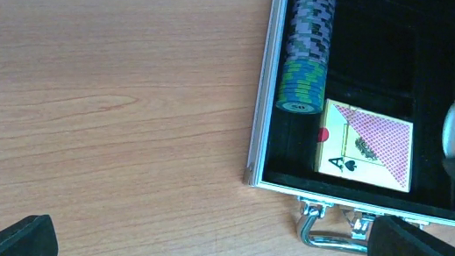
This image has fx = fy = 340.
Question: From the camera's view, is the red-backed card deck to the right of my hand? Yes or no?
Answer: yes

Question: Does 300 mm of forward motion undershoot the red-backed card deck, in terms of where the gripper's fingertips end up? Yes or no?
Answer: no

